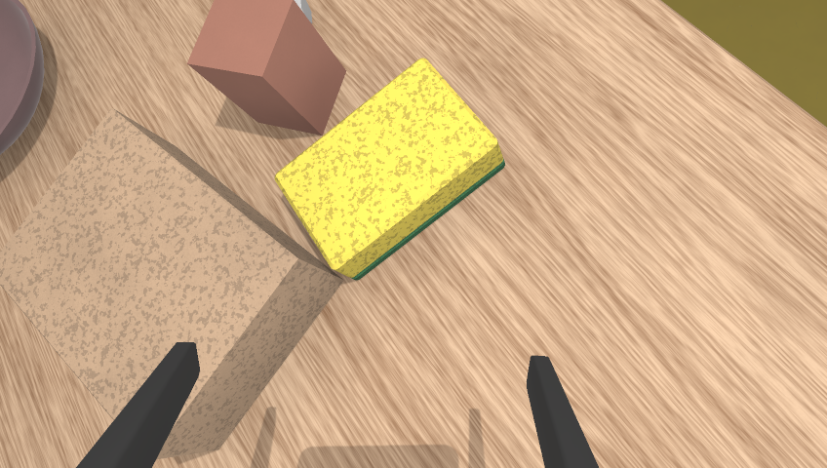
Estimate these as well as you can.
To be level with the block near column 269, row 62, the gripper must still advance 15 cm.
To line the gripper up with the surface at column 505, row 227, it needs to move 5 cm right.
Compared with the jaws, the block near column 269, row 62 is off to the left.
Along where the gripper points, the separation between its tips and the box near column 161, row 280 is 11 cm.
The approach-axis offset between the TCP and the sponge near column 389, row 170 is 14 cm.
In the camera picture, the vertical way to aim at the block near column 269, row 62 is up.
